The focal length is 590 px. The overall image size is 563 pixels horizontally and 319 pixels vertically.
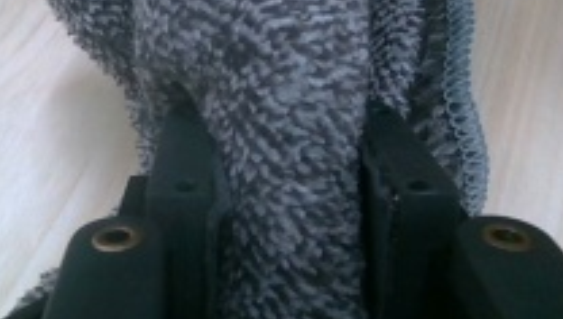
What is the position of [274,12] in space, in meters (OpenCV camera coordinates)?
(-0.001, -0.019, 0.076)

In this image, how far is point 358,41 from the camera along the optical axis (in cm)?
7.9

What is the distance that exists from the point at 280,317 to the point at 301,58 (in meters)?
0.033

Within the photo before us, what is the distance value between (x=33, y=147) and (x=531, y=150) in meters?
0.142

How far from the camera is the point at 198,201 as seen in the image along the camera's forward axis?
0.230 ft

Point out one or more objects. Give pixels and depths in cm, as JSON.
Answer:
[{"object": "bunched grey cloth", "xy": [258, 12], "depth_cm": 7.6}]

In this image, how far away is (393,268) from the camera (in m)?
0.073

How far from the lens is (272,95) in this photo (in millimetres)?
75

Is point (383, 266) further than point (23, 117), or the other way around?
point (23, 117)

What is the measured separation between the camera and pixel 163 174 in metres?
0.074

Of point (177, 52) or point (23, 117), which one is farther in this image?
point (23, 117)

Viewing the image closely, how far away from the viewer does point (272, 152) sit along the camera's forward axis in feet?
0.245

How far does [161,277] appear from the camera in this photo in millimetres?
62

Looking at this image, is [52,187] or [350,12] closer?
[350,12]

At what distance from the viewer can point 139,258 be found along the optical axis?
0.064 meters

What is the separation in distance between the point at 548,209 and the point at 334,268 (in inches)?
4.86

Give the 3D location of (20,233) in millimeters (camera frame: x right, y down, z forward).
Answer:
(-61, 18, 134)
